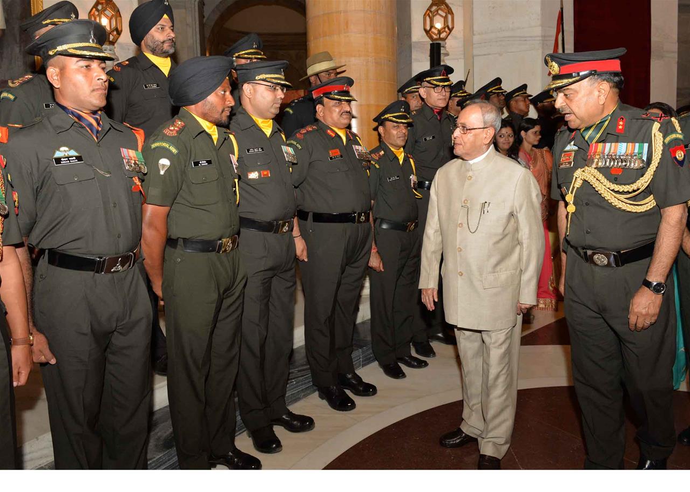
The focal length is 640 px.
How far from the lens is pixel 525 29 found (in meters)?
6.38

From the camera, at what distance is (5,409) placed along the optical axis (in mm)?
1921

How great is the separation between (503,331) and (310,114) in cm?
289

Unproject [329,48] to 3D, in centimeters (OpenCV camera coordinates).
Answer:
(-15, -189, 614)

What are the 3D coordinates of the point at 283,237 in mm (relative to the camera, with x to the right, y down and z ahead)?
(-341, -46, 3523)

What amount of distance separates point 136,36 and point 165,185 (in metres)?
1.39

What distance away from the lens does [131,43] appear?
17.0ft

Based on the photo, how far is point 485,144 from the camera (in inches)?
122

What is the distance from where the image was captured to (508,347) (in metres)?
3.16

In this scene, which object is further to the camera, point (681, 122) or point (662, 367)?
point (681, 122)

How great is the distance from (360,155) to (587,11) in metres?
4.02

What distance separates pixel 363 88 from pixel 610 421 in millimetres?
4133

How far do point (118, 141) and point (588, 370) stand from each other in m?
2.30

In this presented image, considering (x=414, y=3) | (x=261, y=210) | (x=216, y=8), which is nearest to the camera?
(x=261, y=210)

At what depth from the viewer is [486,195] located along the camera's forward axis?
122 inches

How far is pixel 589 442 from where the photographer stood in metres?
2.98

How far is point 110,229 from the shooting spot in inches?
97.0

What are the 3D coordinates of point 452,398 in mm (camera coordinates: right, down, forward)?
(710, 1008, 4211)

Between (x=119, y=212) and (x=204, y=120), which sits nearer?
(x=119, y=212)

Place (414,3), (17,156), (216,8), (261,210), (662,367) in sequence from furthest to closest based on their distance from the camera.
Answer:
(216,8), (414,3), (261,210), (662,367), (17,156)

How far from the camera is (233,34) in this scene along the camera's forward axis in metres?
16.5

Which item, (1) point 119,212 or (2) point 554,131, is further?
(2) point 554,131

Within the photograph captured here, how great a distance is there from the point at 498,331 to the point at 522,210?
60 centimetres
